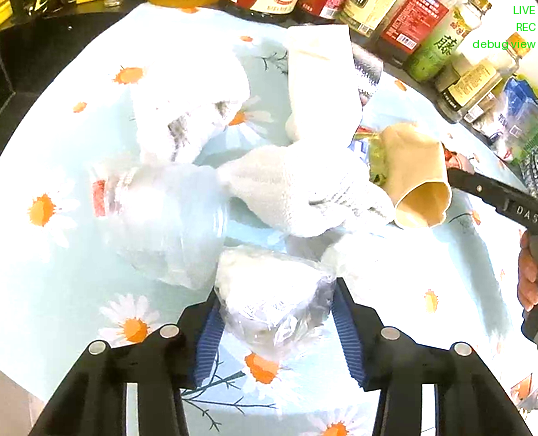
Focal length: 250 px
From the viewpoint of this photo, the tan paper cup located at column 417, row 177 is 15 centimetres away.
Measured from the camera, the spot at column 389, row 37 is 27 centimetres away.
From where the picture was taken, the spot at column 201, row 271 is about 12 centimetres away.
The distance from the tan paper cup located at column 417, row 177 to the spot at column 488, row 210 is 25 centimetres.
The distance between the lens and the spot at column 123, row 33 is 19 centimetres.
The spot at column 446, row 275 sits 19 centimetres from the camera.
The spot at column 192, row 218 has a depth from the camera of 11 centimetres.
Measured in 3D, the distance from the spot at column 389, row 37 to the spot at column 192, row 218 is 38 centimetres.
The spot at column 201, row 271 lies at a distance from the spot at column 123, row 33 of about 28 centimetres.
